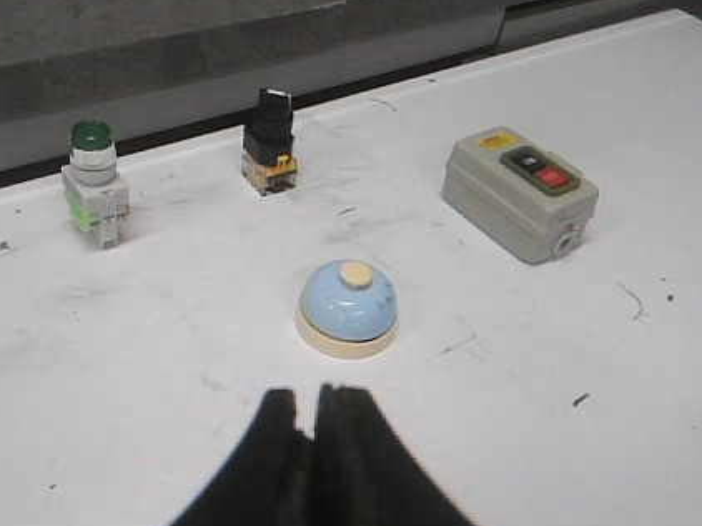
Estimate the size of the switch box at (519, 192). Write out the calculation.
Physical size ≈ 11.2 cm
Edges: (455, 144), (581, 239)
Size in pixels = √((581 − 455)² + (239 − 144)²) = 158 px
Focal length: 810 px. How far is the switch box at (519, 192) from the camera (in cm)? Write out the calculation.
Distance from the camera = focal length × physical size ÷ size in pixels = 810 × 11.2 ÷ 158 = 57.4 cm
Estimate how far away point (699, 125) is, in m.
0.76
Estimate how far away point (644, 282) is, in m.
0.57
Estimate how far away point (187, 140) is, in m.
0.64
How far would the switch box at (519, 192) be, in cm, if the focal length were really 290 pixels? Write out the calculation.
Distance from the camera = focal length × physical size ÷ size in pixels = 290 × 11.2 ÷ 158 = 20.6 cm
